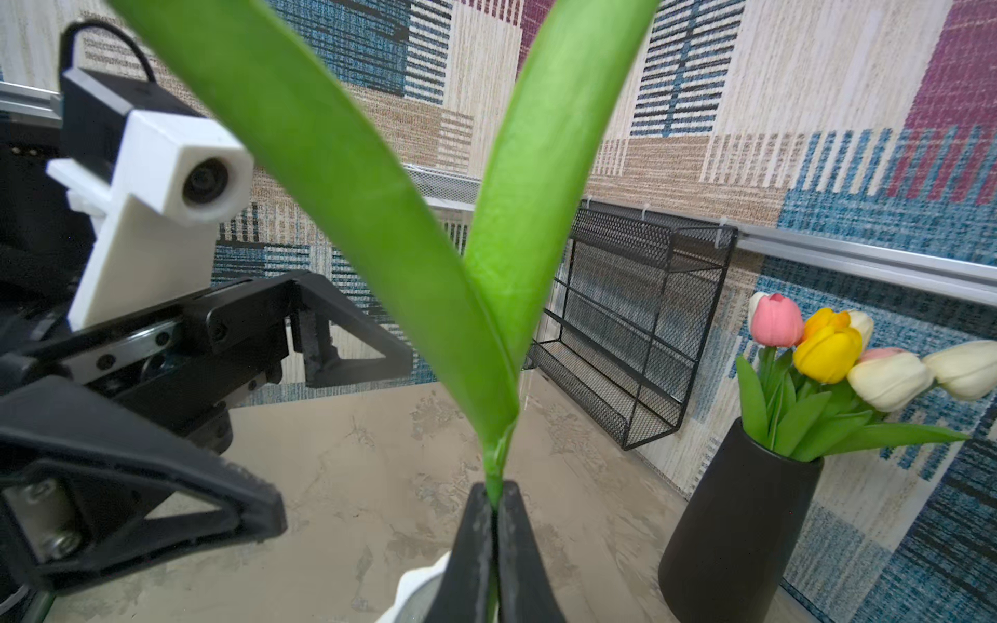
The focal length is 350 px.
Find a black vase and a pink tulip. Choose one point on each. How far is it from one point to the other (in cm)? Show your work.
Black vase: pixel (732, 543), depth ≈ 33.4 cm
Pink tulip: pixel (777, 319), depth ≈ 30.4 cm
Offset in the image plane ≈ 20.2 cm
Depth offset = 33.4 - 30.4 = 3.0 cm
Distance = √(offset in the image plane² + depth offset²) = √(20.2² + 3.0²) = 20.4 cm
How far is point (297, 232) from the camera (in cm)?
60.2
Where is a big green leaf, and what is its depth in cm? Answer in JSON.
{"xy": [888, 433], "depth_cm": 27.1}
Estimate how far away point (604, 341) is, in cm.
71.3
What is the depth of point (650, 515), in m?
0.51
